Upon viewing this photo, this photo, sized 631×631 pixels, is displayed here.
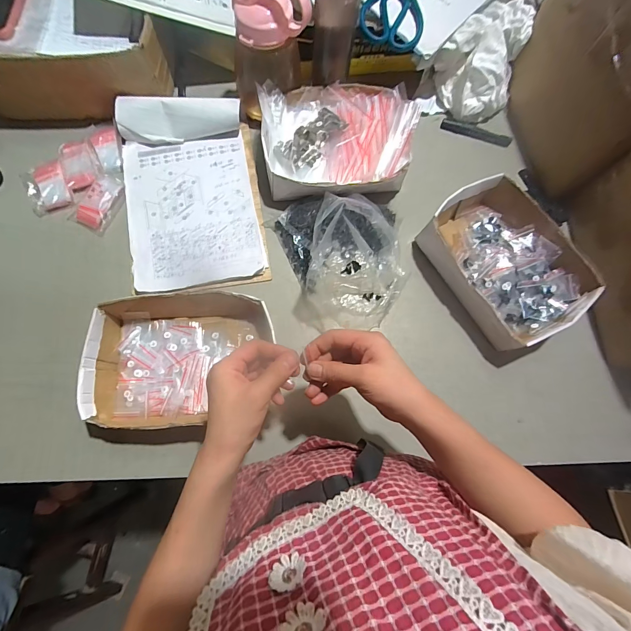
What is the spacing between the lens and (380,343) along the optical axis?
0.339 metres

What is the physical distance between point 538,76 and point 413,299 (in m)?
0.480

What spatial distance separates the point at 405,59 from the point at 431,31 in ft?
0.220

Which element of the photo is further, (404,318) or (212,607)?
(404,318)

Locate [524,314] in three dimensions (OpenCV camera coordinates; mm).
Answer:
(326, 1, 531)

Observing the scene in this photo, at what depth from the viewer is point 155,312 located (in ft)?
1.583

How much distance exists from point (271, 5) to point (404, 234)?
1.279 feet

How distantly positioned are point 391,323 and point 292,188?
0.905 ft

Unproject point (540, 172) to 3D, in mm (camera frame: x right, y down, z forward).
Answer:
(437, -278, 674)

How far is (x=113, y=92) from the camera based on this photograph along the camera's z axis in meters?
0.551

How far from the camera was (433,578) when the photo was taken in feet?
0.615

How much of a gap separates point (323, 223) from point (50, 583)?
1.463 metres

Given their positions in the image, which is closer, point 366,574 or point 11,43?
point 366,574

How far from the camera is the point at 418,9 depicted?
589mm

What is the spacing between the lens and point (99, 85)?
21.16 inches

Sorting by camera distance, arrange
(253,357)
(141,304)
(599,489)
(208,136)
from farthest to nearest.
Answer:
1. (599,489)
2. (208,136)
3. (141,304)
4. (253,357)

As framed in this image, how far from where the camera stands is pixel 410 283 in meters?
0.554

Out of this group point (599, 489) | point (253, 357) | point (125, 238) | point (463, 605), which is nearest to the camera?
point (463, 605)

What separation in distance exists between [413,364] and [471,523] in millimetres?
314

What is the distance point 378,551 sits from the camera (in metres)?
0.207

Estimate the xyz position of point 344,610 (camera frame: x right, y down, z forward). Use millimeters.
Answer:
(16, 170, 181)

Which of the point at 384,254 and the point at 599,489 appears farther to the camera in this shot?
the point at 599,489

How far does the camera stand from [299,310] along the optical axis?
0.530 metres
